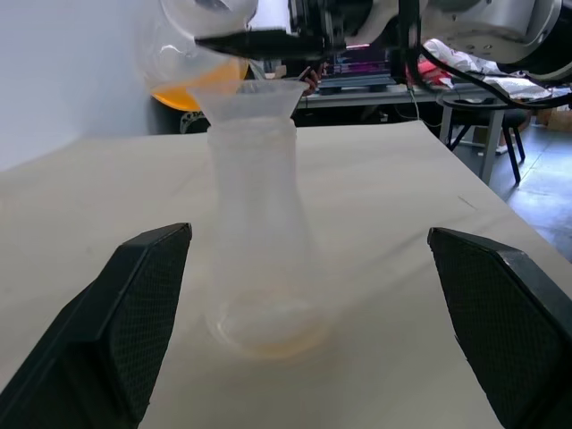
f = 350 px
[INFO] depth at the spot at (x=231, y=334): 23.2 cm
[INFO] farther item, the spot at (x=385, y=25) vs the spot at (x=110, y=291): the spot at (x=385, y=25)
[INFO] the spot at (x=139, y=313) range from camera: 6.7 cm
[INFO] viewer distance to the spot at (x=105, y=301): 6.1 cm
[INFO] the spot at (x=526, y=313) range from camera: 6.3 cm
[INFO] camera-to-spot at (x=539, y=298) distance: 6.2 cm
